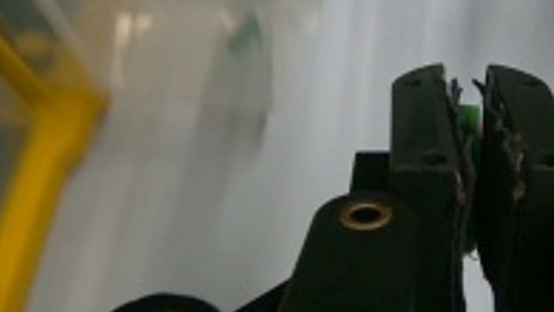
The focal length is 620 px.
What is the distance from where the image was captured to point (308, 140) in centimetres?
27.0

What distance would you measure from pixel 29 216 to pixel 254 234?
0.079 meters

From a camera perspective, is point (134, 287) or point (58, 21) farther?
point (134, 287)

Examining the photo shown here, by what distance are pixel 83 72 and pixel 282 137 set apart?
0.267 feet

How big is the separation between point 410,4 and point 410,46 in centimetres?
2.4

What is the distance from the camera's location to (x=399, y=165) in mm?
79

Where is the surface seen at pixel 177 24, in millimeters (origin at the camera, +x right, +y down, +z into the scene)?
(-29, -40, 192)

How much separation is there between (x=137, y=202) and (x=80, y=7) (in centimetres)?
9.7

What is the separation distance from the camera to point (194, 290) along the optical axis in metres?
0.252

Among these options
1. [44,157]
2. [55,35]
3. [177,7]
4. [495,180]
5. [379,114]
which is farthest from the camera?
[379,114]

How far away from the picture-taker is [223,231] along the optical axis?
259mm

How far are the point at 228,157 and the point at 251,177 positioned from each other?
13 mm

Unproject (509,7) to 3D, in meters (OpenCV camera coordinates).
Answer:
(0.114, -0.073, 0.285)

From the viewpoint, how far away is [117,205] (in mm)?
266

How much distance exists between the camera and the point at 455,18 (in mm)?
285

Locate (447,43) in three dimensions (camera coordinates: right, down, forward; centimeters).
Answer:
(8.0, -5.3, 28.0)

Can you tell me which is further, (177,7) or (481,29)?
(481,29)

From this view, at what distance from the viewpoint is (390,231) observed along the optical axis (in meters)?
0.070

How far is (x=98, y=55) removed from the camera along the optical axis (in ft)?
0.728

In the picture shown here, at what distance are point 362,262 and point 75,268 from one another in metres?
0.212

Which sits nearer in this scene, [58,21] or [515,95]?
[515,95]

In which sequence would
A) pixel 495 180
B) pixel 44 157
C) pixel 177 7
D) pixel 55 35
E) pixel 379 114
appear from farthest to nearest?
pixel 379 114
pixel 44 157
pixel 55 35
pixel 177 7
pixel 495 180

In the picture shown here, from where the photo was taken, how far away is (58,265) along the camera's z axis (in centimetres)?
25.9
